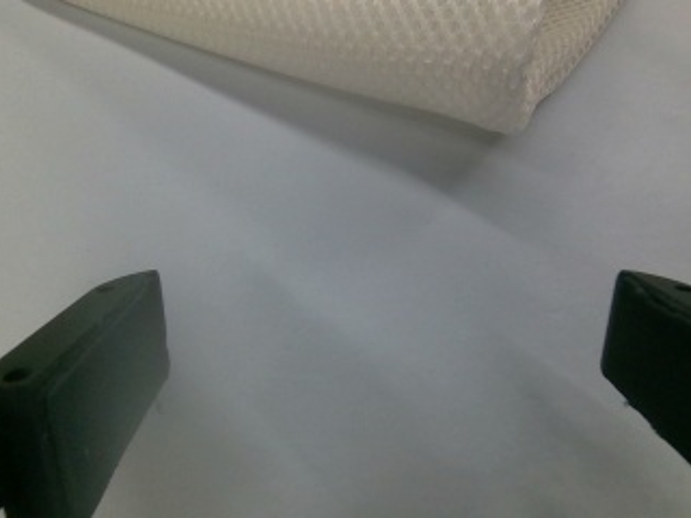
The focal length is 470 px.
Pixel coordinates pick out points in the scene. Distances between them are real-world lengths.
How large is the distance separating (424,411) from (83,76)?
16.4 centimetres

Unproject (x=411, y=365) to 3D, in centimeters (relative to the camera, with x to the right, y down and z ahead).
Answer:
(1.7, 2.8, 12.1)

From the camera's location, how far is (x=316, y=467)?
11.1 centimetres

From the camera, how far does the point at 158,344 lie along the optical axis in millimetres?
92

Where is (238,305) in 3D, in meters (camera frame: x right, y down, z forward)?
(-0.029, 0.013, 0.129)

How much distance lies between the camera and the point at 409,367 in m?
0.12

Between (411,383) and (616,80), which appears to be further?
(616,80)

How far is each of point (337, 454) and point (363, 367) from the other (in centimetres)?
2.2

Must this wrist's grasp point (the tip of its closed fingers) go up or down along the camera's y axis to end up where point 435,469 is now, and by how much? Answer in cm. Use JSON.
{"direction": "down", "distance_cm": 4.3}

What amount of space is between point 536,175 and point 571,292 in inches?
1.55

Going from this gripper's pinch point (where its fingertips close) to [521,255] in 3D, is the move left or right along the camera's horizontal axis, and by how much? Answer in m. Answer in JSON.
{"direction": "right", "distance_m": 0.043}

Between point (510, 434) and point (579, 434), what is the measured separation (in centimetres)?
1.7

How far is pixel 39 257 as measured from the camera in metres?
0.14

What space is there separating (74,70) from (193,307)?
0.11 m

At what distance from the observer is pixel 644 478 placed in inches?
4.29

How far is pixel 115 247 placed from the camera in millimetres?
137

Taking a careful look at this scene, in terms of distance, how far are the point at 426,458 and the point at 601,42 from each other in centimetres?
16.0

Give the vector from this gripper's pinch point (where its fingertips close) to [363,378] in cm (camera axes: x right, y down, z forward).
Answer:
(-0.3, 2.4, 0.7)

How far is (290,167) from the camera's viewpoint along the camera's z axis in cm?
14.9

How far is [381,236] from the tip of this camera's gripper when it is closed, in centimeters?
2.9

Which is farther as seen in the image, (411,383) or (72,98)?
(72,98)

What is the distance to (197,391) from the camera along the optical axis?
0.389ft

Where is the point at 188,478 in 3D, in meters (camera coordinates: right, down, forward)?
(-0.037, 0.052, 0.110)

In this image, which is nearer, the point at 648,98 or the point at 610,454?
the point at 610,454

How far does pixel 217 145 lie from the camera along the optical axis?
0.15 meters
